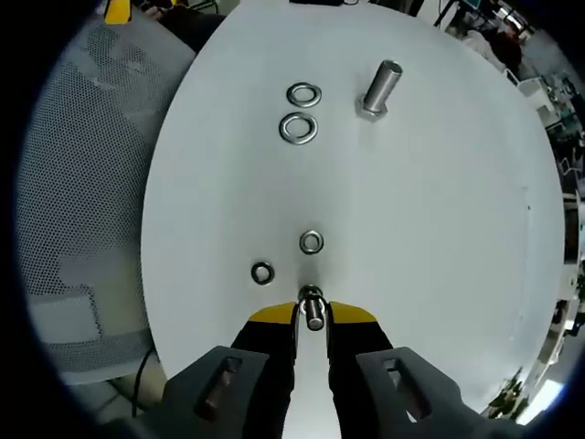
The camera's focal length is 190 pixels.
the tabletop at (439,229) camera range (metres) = 0.165
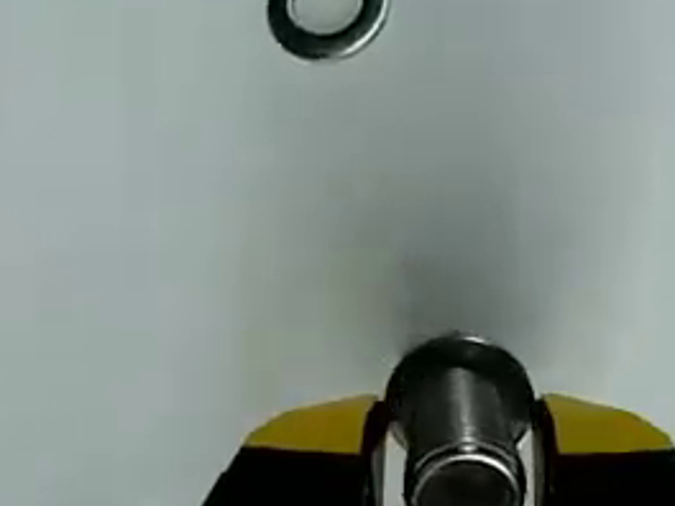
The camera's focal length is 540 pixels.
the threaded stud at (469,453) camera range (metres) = 0.077
